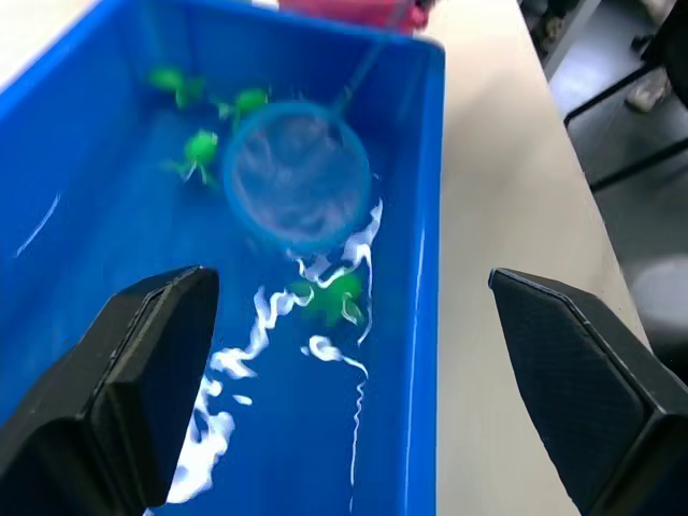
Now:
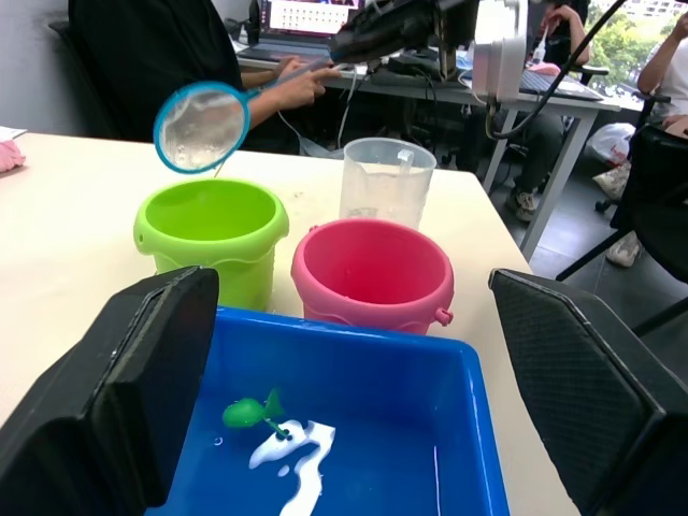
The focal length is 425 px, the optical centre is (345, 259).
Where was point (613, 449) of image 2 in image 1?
on the gripper
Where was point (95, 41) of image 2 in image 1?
out of view
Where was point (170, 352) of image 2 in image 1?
on the gripper
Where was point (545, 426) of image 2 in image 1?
on the gripper
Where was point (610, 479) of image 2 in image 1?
on the gripper
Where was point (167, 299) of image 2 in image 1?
on the gripper
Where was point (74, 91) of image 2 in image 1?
out of view
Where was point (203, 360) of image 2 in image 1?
on the gripper
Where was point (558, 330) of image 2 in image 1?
on the gripper
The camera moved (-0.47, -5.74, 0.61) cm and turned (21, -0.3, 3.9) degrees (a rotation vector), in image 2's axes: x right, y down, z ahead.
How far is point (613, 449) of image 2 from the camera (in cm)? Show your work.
Same point in image 1: it moves with the camera, so can't triangulate
Depth by eye ≈ 6.0 cm
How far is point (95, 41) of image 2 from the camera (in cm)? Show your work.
Same point in image 1: out of view, so can't triangulate
Depth by eye ≈ 80.9 cm
